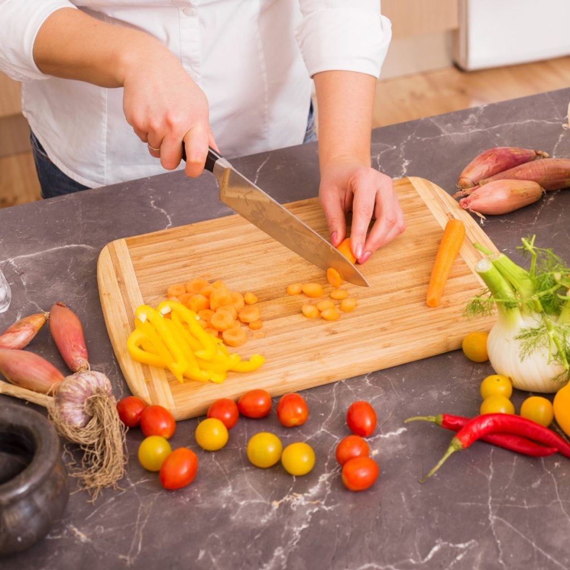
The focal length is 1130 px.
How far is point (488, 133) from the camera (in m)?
1.260
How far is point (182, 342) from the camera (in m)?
0.976
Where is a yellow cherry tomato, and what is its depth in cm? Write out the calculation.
Position in the image: (298, 458)
Edge pixels: (285, 470), (310, 447)
Apparent size = sqrt((310 - 285)^2 + (470 - 447)^2) = 34 px
Actual size ≈ 2.7 cm
Distance = focal length * actual size / apparent size = 1130 * 2.7 / 34 = 89.7 cm
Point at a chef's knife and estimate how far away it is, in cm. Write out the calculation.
Position in the image: (276, 220)
Edge pixels: (182, 148), (367, 285)
Apparent size = sqrt((367 - 182)^2 + (285 - 148)^2) = 230 px
Actual size ≈ 21.1 cm
Distance = focal length * actual size / apparent size = 1130 * 21.1 / 230 = 103.7 cm
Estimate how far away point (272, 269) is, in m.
1.082
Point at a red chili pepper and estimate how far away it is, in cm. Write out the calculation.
Position in the image: (492, 437)
Edge pixels: (407, 418), (554, 452)
Apparent size = sqrt((554 - 407)^2 + (452 - 418)^2) = 151 px
Actual size ≈ 11.8 cm
Distance = focal length * actual size / apparent size = 1130 * 11.8 / 151 = 88.3 cm
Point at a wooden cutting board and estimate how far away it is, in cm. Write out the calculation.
Position in the image: (285, 325)
Edge pixels: (106, 314), (479, 283)
Apparent size = sqrt((479 - 106)^2 + (314 - 283)^2) = 374 px
Actual size ≈ 34.6 cm
Distance = focal length * actual size / apparent size = 1130 * 34.6 / 374 = 104.5 cm
